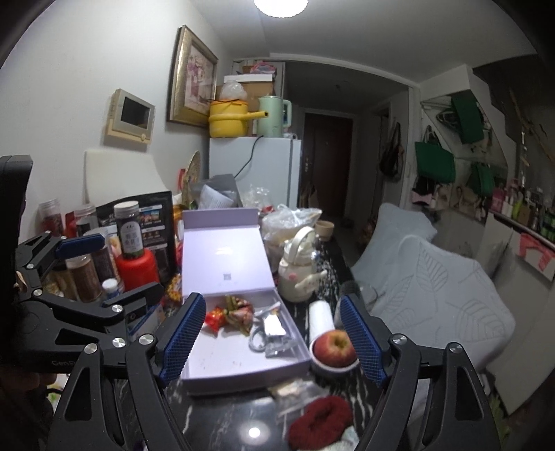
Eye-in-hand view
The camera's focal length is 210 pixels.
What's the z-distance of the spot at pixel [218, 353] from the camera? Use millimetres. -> 370 millimetres
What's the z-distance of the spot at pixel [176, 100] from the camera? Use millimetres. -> 700 millimetres
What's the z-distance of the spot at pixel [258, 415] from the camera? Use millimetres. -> 254 millimetres
